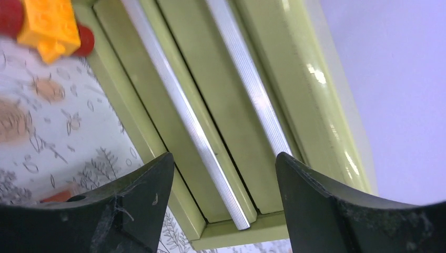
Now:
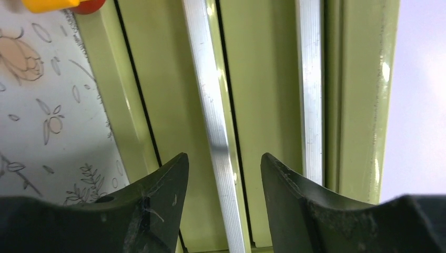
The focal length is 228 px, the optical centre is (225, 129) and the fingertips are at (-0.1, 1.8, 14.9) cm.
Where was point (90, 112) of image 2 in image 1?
[103, 116]
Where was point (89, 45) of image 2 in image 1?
[98, 76]
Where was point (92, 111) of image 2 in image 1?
[104, 115]
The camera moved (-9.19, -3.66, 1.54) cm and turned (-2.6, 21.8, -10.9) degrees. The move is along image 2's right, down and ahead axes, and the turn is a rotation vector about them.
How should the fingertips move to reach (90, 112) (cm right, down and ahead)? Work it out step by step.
Same point in image 1: (103, 116)
Lens distortion: small
Without the rotation = (103, 116) rotated by (2.6, -21.8, 10.9) degrees = (-39, 57)
Disparity in x = -39 - 90 = -129 px
Pixels from centre = -39 - 225 = -264 px
Depth = (focal length × move right - pixels from centre × move ahead) / disparity = (228 × (-9.19) - (-264) × 1.54) / (-129) = (-2095.32 - (-406.56)) / (-129) = -1688.76 / (-129) = 13.1 cm
Right of the camera = (x - centre x) × depth / focal length = (90 - 225) × 13.1 / 228 = -7.8 cm
Down from the camera = (y - centre y) × depth / focal length = (112 - 129) × 13.1 / 228 = -1.0 cm
From the fingertips = (right, down, depth) - fingertips = (-7.8, -1.0, 13.1) - (-0.1, 1.8, 14.9) = (-7.7, -2.8, -1.8) cm
Would the fingertips close on that exact spot? no
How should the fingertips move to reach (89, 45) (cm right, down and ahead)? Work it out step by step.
Same point in image 1: (98, 76)
Lens distortion: small
Without the rotation = (98, 76) rotated by (2.6, -21.8, 10.9) degrees = (-38, 0)
Disparity in x = -38 - 89 = -127 px
Pixels from centre = -38 - 225 = -263 px
Depth = (focal length × move right - pixels from centre × move ahead) / disparity = (228 × (-9.19) - (-263) × 1.54) / (-127) = (-2095.32 - (-405.02)) / (-127) = -1690.3 / (-127) = 13.3 cm
Right of the camera = (x - centre x) × depth / focal length = (89 - 225) × 13.3 / 228 = -7.9 cm
Down from the camera = (y - centre y) × depth / focal length = (45 - 129) × 13.3 / 228 = -4.9 cm
From the fingertips = (right, down, depth) - fingertips = (-7.9, -4.9, 13.3) - (-0.1, 1.8, 14.9) = (-7.8, -6.7, -1.6) cm
Would the fingertips close on that exact spot? no
